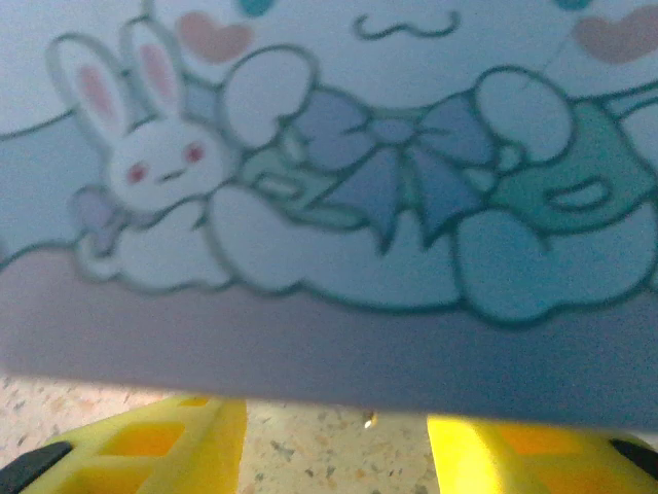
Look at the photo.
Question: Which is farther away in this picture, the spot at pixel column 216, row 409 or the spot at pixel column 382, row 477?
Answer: spot at pixel column 382, row 477

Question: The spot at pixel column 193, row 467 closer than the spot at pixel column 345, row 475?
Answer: Yep

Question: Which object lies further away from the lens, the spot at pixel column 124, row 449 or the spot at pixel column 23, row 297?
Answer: spot at pixel column 124, row 449

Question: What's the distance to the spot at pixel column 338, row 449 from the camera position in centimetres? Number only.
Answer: 10.6

